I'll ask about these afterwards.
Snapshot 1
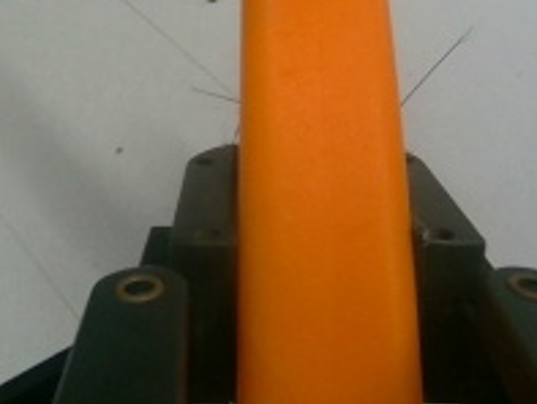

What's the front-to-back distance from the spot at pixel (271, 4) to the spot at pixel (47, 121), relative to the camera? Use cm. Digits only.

12.3

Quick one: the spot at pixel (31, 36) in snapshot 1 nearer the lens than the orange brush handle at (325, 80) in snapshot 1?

no

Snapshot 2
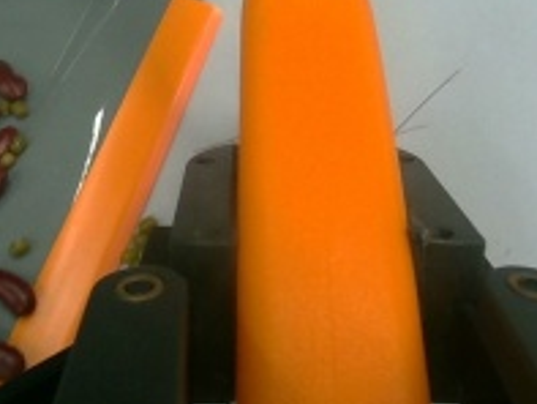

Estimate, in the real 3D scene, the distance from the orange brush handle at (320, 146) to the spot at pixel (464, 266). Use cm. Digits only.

2.5

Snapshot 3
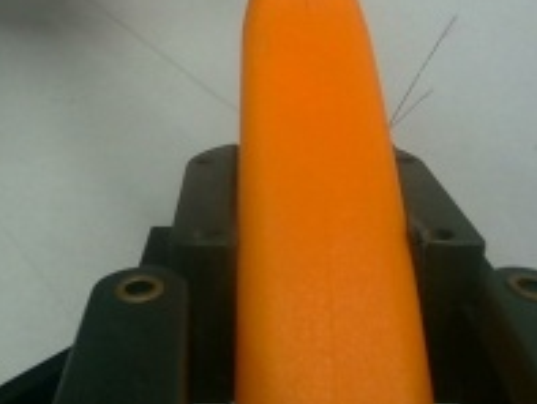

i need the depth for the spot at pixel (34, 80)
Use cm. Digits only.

24.1

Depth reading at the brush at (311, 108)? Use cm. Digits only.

8.9

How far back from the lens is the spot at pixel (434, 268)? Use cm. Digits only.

7.7

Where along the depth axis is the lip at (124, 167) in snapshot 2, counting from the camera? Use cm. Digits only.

16.0

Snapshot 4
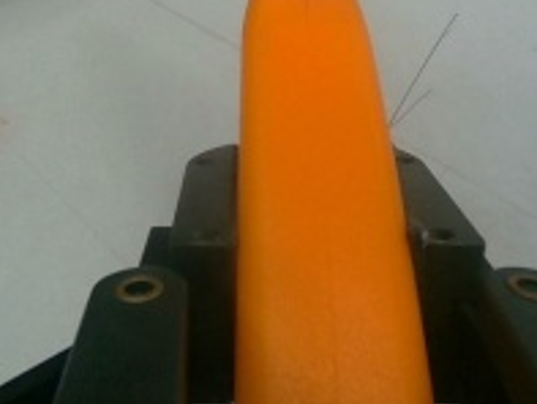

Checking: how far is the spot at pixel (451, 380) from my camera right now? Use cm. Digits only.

8.0

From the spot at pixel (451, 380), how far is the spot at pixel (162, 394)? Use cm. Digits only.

4.2

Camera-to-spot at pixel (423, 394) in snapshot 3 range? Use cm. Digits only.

6.9

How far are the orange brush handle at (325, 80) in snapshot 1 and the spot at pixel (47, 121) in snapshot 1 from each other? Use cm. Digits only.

15.6

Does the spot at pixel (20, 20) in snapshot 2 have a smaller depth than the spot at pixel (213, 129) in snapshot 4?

yes

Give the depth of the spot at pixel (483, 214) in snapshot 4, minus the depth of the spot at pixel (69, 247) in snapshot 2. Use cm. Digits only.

3.3

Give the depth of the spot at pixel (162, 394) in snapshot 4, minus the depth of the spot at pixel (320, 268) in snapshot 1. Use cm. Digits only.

-2.0

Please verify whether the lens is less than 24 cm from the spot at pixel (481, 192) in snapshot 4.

yes

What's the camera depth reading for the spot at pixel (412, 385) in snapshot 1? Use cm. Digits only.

7.2

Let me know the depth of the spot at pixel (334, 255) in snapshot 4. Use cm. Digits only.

7.7

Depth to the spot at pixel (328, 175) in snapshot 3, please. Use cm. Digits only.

8.3

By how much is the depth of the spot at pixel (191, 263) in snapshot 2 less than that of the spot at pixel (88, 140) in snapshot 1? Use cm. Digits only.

13.1

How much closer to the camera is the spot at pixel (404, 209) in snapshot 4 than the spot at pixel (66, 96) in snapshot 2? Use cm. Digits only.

9.3

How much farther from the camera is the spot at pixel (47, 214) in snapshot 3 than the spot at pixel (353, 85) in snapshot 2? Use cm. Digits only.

11.5

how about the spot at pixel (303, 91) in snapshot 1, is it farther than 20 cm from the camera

no

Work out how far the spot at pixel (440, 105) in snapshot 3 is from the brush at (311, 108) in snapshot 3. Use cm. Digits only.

14.8

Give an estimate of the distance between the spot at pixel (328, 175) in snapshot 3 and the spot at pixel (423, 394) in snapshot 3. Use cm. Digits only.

3.0

